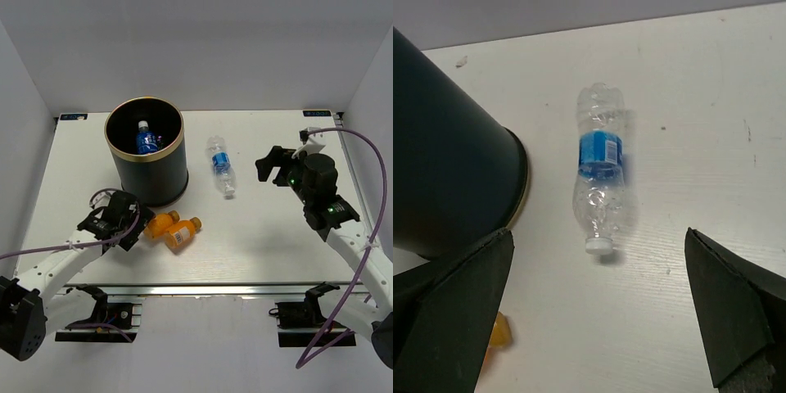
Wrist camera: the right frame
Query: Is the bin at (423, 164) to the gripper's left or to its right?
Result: left
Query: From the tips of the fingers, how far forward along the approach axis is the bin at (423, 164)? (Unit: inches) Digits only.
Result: 5.9
